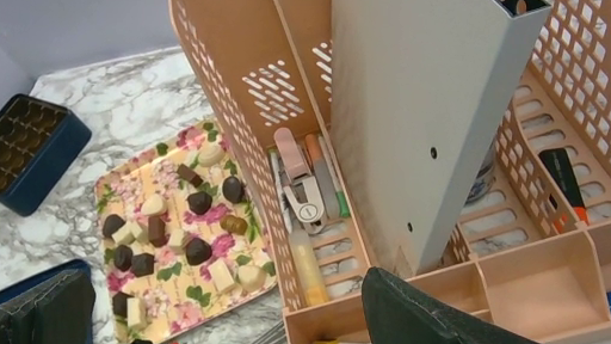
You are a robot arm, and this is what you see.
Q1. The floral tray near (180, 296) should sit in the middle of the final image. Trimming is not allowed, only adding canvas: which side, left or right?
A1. Left.

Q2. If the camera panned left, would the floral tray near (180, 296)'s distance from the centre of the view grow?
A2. No.

